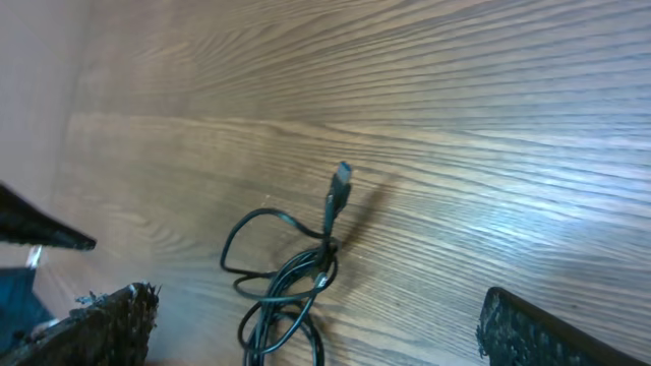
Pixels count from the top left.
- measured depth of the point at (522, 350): 77 mm
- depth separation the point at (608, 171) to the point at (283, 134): 163 mm
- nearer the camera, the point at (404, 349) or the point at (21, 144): The point at (404, 349)
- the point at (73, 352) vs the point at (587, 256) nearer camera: The point at (73, 352)
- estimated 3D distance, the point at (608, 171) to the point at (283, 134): 277 mm
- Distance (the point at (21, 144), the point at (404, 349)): 904 mm
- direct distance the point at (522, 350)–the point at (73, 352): 98 mm
